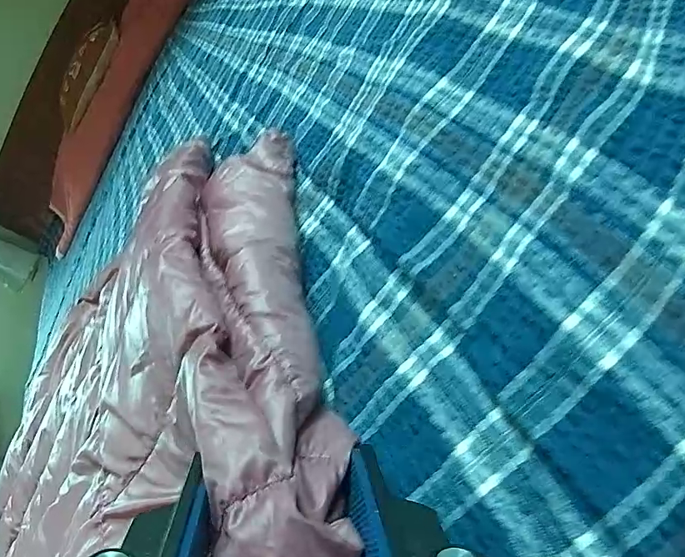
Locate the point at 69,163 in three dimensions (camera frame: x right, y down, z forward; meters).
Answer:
(-0.848, -0.389, 1.437)

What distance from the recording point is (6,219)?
181.6 cm

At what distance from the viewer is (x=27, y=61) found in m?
1.577

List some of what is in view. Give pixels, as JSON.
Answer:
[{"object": "jacket", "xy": [195, 313]}, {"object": "bedspread", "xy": [612, 196]}]

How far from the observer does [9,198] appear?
177.7 cm

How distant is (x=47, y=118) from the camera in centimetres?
165.5

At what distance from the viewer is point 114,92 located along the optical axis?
1.302 metres

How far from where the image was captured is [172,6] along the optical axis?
1219 millimetres

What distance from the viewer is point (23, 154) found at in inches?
67.04

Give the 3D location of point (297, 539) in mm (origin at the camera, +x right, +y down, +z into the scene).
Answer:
(-9, 56, 101)

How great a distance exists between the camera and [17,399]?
2.235m
